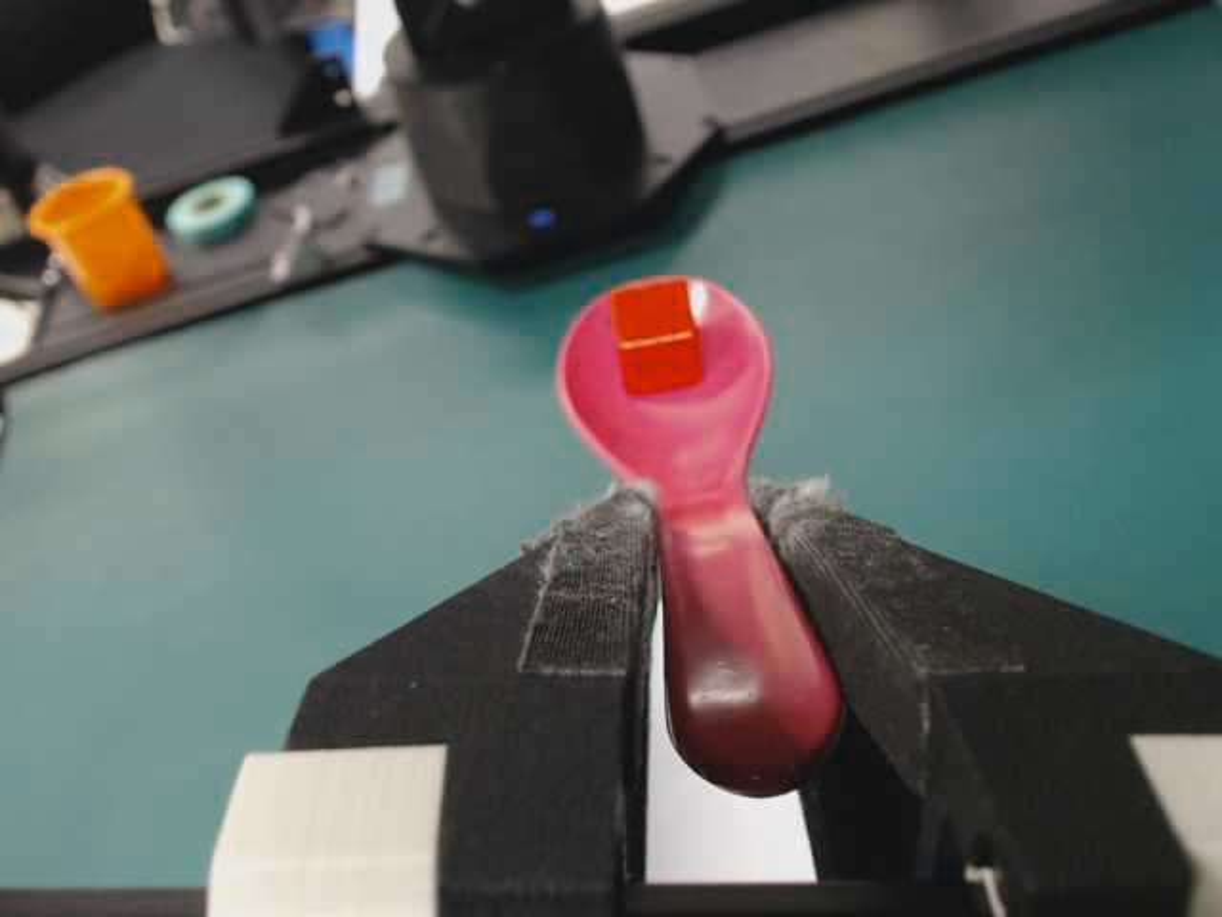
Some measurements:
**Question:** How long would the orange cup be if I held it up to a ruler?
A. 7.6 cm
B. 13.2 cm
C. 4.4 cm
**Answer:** A

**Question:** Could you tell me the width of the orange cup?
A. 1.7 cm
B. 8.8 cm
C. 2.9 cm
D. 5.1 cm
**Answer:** D

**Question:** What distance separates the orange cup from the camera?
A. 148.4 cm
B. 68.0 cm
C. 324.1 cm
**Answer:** B

